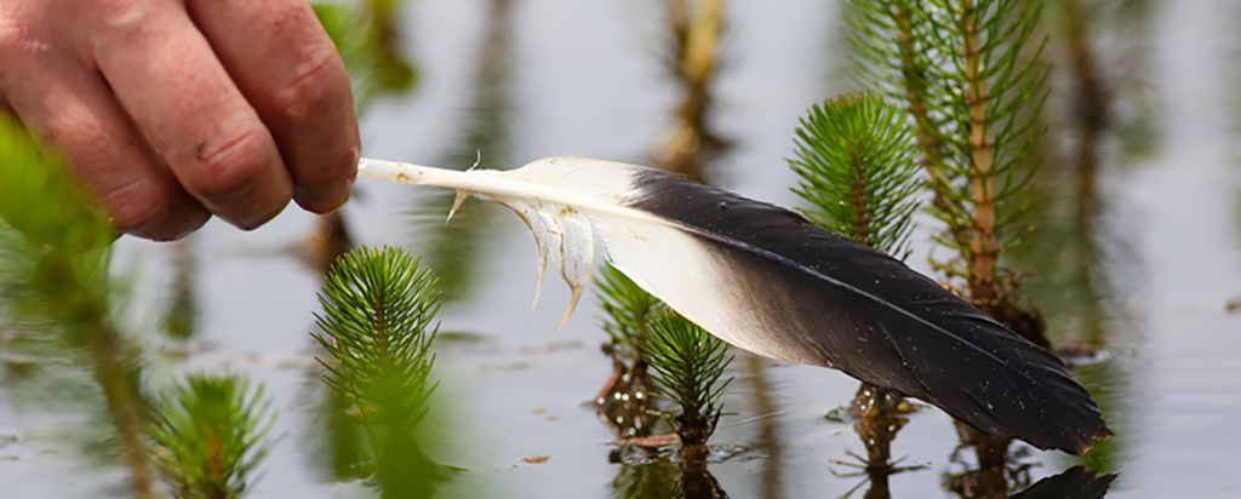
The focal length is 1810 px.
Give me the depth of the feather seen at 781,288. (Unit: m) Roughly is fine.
0.37 m.
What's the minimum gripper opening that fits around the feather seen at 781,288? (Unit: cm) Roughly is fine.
3 cm.
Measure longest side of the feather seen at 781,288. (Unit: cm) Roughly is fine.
16 cm.
